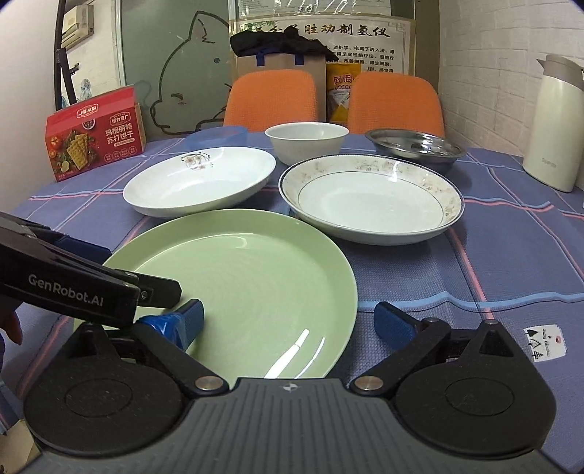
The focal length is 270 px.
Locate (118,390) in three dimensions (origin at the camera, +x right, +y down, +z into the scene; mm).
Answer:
(-39, 34, 45)

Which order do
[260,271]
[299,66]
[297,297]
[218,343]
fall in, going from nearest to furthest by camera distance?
[218,343]
[297,297]
[260,271]
[299,66]

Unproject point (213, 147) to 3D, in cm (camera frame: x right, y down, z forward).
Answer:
(-11.4, -13.1, 36.4)

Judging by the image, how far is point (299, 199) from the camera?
255 millimetres

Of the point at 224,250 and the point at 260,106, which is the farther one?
the point at 260,106

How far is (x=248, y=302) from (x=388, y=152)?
0.249m

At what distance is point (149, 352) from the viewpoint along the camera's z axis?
0.066m

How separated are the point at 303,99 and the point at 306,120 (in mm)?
77

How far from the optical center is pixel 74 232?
24.7 cm

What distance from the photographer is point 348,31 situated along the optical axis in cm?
103.6

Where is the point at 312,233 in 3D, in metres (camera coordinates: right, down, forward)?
(0.014, -0.004, 0.194)

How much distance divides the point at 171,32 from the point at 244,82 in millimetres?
876

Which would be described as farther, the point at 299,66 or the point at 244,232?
the point at 299,66

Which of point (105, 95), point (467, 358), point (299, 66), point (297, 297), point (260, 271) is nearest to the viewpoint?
point (467, 358)

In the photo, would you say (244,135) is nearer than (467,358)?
No

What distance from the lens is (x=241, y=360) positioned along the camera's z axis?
131 mm

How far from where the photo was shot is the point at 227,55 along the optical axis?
4.005ft

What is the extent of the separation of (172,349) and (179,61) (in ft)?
5.653

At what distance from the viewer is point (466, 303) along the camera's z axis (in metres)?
0.151

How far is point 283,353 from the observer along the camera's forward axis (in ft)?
0.439

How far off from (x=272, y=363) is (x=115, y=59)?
6.793 ft

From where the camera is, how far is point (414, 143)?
0.360 metres

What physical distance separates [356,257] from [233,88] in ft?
3.089
